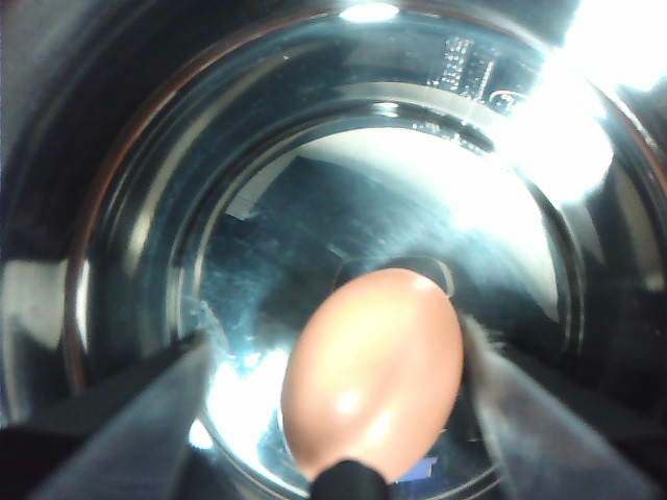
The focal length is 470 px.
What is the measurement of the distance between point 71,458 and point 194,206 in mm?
87

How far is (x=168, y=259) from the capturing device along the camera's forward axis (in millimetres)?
148

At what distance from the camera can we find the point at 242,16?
112 millimetres

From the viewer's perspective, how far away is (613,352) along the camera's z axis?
124 millimetres

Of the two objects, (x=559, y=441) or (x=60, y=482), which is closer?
(x=60, y=482)

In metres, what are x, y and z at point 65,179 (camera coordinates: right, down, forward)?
(-0.067, -0.017, 0.114)

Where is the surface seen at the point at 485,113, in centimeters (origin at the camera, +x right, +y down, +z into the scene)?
(4.0, -3.8, 13.3)

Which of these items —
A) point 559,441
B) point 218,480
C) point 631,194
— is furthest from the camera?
point 218,480

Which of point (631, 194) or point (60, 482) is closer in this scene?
point (60, 482)

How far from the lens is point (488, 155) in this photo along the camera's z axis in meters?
0.144

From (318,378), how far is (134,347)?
7.1 cm

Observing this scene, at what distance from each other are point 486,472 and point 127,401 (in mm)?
100

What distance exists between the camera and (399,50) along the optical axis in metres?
0.124

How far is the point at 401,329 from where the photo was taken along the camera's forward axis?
101mm

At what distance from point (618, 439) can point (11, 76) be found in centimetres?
13.0

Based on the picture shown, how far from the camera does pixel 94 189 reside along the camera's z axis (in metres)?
0.123

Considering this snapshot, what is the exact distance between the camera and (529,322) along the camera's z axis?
5.63 inches

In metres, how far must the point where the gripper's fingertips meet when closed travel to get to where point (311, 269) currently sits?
0.029

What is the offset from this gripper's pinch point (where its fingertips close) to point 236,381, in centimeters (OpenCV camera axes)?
(-3.3, 1.6, 1.5)

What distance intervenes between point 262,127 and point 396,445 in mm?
95

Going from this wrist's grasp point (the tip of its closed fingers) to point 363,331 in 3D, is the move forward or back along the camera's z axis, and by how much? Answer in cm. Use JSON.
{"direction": "back", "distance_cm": 3.3}

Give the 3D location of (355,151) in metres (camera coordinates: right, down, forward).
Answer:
(0.004, -0.031, 0.148)

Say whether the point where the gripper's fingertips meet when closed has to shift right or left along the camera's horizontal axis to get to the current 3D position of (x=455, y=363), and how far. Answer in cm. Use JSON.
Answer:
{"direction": "right", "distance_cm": 2.6}

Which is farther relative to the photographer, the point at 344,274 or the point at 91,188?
the point at 344,274

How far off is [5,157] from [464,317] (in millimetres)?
125

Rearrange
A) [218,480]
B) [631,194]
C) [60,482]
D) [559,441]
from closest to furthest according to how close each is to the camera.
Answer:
[60,482]
[559,441]
[631,194]
[218,480]

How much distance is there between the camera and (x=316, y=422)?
0.095 meters
